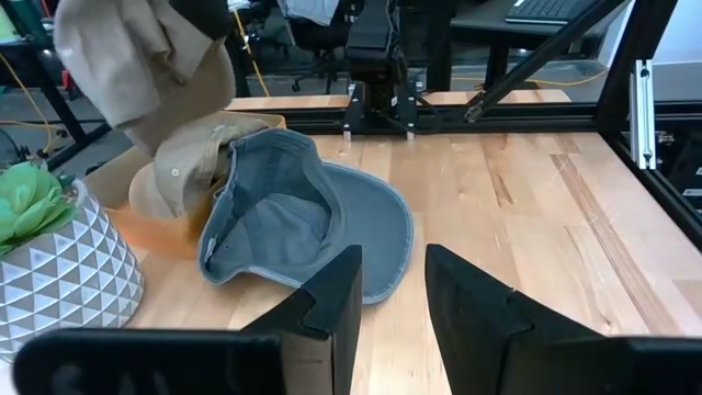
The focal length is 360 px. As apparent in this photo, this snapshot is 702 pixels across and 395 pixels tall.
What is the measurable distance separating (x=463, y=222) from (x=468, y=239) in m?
0.031

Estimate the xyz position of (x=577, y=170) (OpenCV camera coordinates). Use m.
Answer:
(0.321, -0.044, 0.506)

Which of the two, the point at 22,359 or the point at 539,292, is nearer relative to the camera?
the point at 22,359

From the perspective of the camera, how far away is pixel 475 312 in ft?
0.220

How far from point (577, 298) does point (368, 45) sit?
1.355 ft

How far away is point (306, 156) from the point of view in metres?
0.444

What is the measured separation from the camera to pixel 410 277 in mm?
370

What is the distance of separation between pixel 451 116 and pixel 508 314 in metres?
0.589

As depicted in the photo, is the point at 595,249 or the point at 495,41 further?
the point at 495,41

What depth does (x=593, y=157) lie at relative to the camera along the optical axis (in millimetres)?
529

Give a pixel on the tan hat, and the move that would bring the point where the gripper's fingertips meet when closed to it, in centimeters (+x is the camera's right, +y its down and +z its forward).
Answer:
[144, 77], offset (-22.7, -14.7, 25.4)

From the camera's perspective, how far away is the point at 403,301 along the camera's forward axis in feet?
1.138

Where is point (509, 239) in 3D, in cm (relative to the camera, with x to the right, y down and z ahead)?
(17.7, 4.4, 40.2)

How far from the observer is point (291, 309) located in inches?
2.53

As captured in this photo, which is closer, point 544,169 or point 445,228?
point 445,228

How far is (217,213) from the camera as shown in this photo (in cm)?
36.7

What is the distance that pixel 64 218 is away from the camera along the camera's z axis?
283mm

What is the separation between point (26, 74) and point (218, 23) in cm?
315.6
